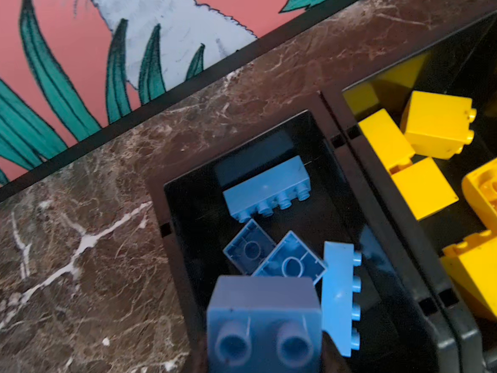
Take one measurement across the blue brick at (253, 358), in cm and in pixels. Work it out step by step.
Physical size ≈ 3.2 cm
Opposite edges: (207, 358), (320, 358)
Size in the image = 320 − 207 = 113 px
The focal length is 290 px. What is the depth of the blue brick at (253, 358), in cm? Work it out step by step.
Distance = focal length × physical size ÷ size in the image = 290 × 3.2 ÷ 113 = 8.2 cm
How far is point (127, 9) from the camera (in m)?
0.239
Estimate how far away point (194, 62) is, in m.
0.308
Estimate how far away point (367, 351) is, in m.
0.195
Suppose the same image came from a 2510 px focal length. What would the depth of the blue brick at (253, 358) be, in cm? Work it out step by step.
Distance = focal length × physical size ÷ size in the image = 2510 × 3.2 ÷ 113 = 71.1 cm
